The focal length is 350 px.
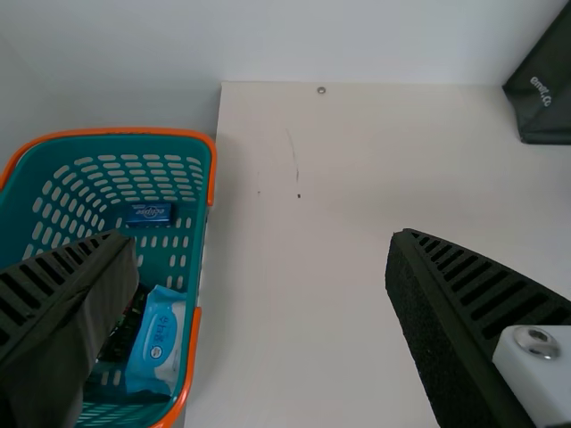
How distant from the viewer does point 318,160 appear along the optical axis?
526mm

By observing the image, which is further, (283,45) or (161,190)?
(161,190)

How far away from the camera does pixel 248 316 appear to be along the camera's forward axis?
42.5cm

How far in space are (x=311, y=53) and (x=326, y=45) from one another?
2.6 cm

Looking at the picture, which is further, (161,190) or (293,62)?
(161,190)

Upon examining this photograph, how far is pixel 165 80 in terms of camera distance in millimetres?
593

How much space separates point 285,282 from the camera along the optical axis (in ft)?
1.457

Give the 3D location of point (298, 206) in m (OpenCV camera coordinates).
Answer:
(0.018, -0.003, 0.492)

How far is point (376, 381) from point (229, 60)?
1.657 ft

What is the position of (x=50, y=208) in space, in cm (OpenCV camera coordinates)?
(-33.8, 0.0, 49.5)

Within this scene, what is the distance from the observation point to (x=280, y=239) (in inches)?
18.51

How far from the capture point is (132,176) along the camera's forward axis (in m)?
0.572

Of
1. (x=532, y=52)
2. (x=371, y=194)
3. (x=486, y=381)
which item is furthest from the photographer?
(x=532, y=52)

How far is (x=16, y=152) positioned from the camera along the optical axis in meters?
0.450

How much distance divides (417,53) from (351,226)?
0.307 m

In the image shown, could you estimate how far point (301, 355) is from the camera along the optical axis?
40.6 cm

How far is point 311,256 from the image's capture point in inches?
18.10

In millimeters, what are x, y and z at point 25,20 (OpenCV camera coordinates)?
(-374, -271, 496)

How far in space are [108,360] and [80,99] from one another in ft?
1.481

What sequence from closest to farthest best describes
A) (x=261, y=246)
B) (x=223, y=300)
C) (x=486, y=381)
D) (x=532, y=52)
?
1. (x=486, y=381)
2. (x=223, y=300)
3. (x=261, y=246)
4. (x=532, y=52)

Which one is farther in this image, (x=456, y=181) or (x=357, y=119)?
(x=357, y=119)

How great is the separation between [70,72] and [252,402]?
57.9 cm

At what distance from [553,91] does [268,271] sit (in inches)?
19.09
